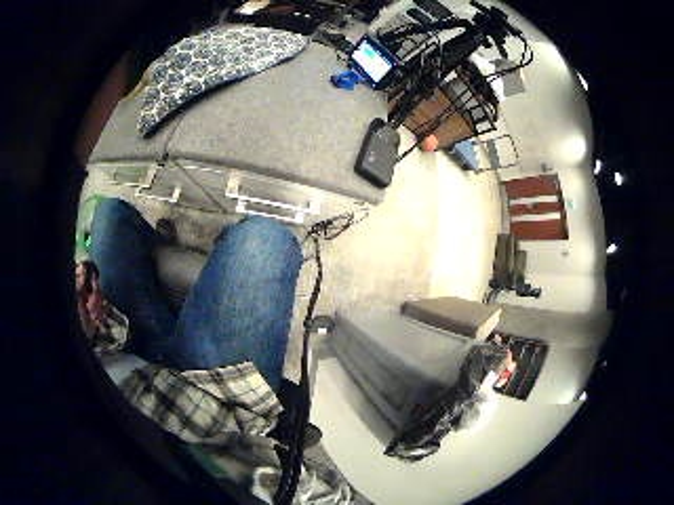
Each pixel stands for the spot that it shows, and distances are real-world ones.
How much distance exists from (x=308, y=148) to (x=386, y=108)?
0.863 ft

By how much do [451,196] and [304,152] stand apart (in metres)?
1.70

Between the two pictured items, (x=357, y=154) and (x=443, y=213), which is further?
(x=443, y=213)

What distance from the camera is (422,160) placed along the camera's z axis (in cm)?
124.9

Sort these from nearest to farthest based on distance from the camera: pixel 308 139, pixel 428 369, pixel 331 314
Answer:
pixel 308 139
pixel 428 369
pixel 331 314

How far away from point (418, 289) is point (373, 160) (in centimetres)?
107.8

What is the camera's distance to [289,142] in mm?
206

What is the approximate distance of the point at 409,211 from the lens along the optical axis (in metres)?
1.11

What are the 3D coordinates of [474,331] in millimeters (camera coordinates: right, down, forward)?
(662, 440, 567)

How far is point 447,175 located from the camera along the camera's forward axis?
4.565ft

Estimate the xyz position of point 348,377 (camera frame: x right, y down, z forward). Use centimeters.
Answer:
(3.0, 60.9, 57.8)

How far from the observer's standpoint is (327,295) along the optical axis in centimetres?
85.2

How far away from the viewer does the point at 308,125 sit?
0.22m

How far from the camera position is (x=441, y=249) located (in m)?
1.24

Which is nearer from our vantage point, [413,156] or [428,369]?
[428,369]

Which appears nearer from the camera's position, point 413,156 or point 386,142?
point 386,142

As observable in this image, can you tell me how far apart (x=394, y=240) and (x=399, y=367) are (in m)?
0.78

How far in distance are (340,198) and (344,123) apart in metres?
0.15

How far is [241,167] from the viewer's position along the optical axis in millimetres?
187

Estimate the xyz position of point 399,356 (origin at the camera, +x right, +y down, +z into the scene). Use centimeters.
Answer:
(18.1, 36.1, 41.8)

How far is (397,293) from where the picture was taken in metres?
1.00

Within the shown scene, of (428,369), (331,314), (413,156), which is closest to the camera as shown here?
(428,369)

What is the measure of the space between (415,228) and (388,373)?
0.97 meters
